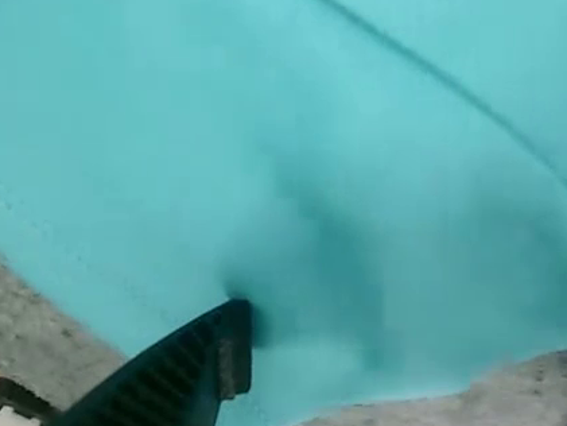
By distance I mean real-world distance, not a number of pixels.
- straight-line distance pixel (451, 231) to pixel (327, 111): 3 cm
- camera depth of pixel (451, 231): 9 cm
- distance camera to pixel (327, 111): 8 cm
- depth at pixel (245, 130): 9 cm
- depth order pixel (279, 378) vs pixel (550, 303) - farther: Pixel (279, 378)
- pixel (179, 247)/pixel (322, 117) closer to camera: Pixel (322, 117)
